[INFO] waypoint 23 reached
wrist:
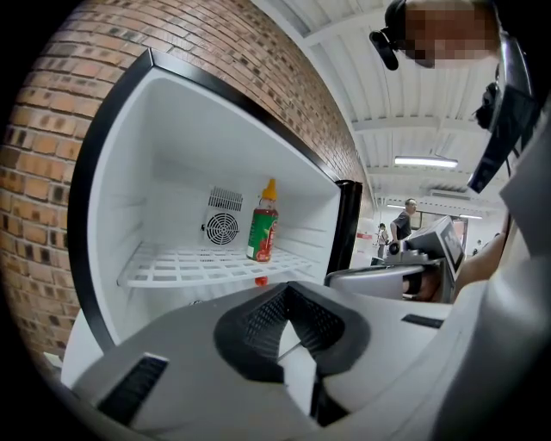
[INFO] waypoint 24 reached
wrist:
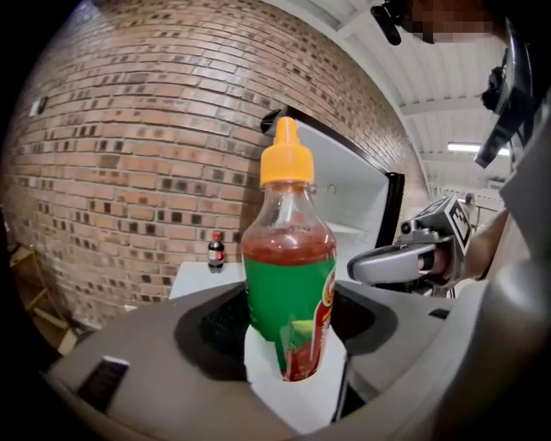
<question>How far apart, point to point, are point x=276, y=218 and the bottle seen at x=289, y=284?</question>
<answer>1.6 inches</answer>
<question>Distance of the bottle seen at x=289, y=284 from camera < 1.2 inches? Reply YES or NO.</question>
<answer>NO</answer>
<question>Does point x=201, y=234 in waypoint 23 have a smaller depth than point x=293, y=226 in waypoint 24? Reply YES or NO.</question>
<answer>NO</answer>
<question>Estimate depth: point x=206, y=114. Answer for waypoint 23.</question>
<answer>4.4 inches</answer>
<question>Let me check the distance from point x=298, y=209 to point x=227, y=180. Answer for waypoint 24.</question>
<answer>18.9 inches</answer>
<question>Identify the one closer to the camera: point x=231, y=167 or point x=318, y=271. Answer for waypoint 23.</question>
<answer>Point x=231, y=167</answer>
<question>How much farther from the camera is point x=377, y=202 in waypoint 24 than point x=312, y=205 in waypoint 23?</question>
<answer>2.1 inches</answer>
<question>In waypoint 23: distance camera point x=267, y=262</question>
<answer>10.2 inches</answer>
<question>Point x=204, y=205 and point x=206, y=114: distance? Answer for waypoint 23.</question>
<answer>8.9 inches</answer>
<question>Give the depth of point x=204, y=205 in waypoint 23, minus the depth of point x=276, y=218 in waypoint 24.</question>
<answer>8.4 inches</answer>
